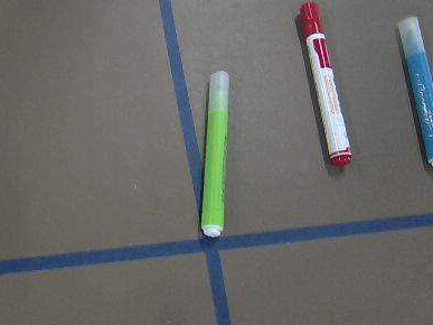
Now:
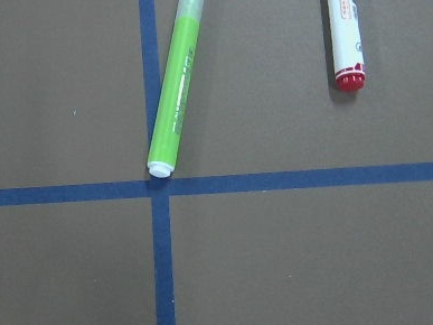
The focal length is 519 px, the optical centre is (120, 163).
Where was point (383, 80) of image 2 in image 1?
[361, 156]
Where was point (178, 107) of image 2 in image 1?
[221, 180]
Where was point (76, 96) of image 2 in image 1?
[135, 172]
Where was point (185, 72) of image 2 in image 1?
[223, 154]
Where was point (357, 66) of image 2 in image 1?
[346, 149]
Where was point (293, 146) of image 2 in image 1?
[305, 208]
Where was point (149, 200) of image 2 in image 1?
[203, 254]
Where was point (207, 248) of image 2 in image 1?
[252, 289]
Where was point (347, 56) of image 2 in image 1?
[338, 142]
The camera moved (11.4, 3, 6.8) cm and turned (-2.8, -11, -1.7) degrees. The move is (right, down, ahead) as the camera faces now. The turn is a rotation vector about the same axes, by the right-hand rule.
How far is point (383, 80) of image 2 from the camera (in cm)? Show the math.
In image 1: (361, 156)
Lens distortion: small
With the camera's turn undone = (361, 156) rotated by (2.8, 11, 1.7) degrees = (497, 138)
Parallax in x = 497 − 383 = 114 px
Pixels from centre = 497 − 120 = 377 px
Depth = (focal length × move right − pixels from centre × move ahead) / parallax = (519 × 11.4 − 377 × 6.8) / 114 = (5916.6 − 2563.6) / 114 = 3353 / 114 = 29.4 cm
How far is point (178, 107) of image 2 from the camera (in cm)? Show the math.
In image 1: (221, 180)
Lens distortion: small
With the camera's turn undone = (221, 180) rotated by (2.8, 11, 1.7) degrees = (330, 160)
Parallax in x = 330 − 178 = 152 px
Pixels from centre = 330 − 120 = 210 px
Depth = (focal length × move right − pixels from centre × move ahead) / parallax = (519 × 11.4 − 210 × 6.8) / 152 = (5916.6 − 1428) / 152 = 4488.6 / 152 = 29.5 cm
